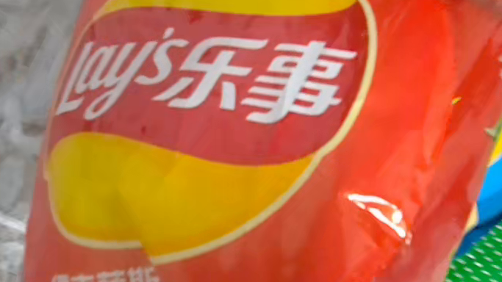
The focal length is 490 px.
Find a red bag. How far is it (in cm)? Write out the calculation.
Pixel: (289, 77)
Edge pixels: (42, 156), (466, 222)
Size in pixels = √((466 − 42)² + (222 − 156)²) = 429 px
Physical size ≈ 9.0 cm
Distance = focal length × physical size ÷ size in pixels = 490 × 9.0 ÷ 429 = 10.3 cm
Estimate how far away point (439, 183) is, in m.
0.093
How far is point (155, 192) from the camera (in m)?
0.096
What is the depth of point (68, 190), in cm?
10.4
